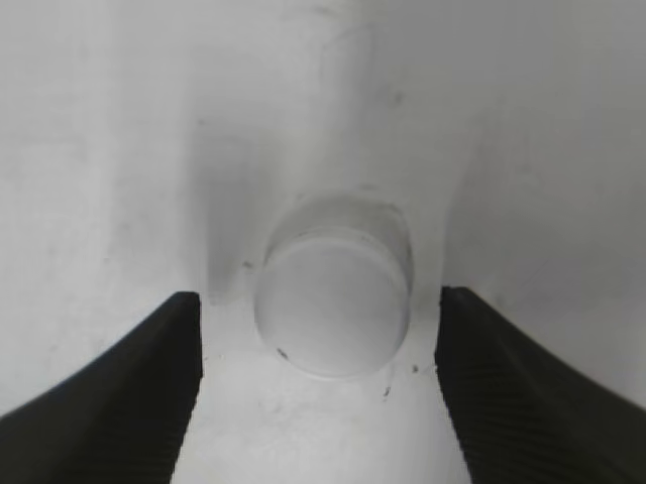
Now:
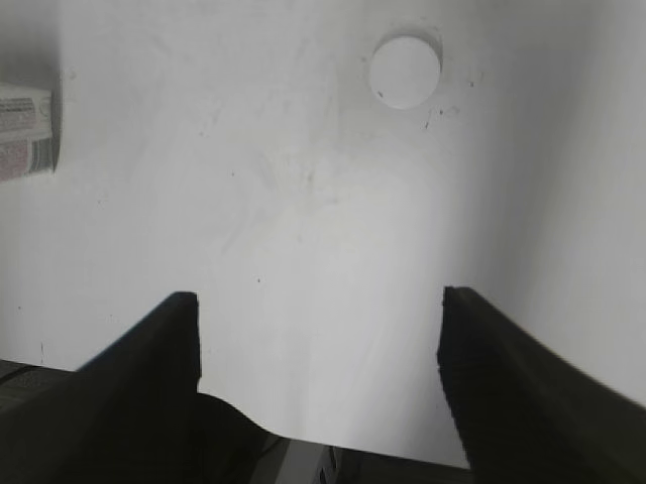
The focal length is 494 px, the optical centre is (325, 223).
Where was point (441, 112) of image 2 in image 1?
[415, 369]
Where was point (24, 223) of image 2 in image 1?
out of view
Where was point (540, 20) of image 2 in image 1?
[630, 199]
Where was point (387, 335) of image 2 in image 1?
out of view
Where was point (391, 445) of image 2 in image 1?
out of view
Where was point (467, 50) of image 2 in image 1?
[467, 255]
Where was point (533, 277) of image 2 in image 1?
out of view
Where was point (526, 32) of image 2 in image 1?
[598, 222]
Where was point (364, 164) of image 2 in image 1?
[266, 456]
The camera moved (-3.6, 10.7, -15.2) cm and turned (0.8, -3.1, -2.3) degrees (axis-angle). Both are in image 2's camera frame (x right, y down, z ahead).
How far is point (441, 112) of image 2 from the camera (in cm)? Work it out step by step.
Same point in image 1: (415, 369)
Lens distortion: small
Without the rotation = (415, 369) rotated by (-0.8, 3.1, 2.3) degrees = (437, 382)
Parallax in y = 382 - 112 = 270 px
Pixels from centre = 382 - 223 = 159 px
Depth = (focal length * move down - pixels from centre * move ahead) / parallax = (494 * 10.7 - 159 * (-15.2)) / 270 = (5285.8 - (-2416.8)) / 270 = 7702.6 / 270 = 28.5 cm
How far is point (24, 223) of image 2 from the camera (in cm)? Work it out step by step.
Same point in image 1: out of view, so can't triangulate
Estimated depth: about 35.1 cm
